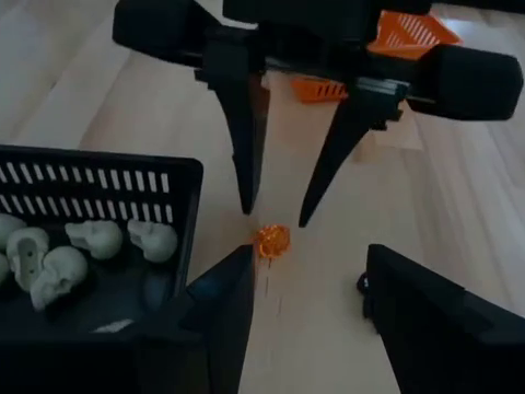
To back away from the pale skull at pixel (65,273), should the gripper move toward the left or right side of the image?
right
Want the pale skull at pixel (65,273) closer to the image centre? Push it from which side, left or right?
left
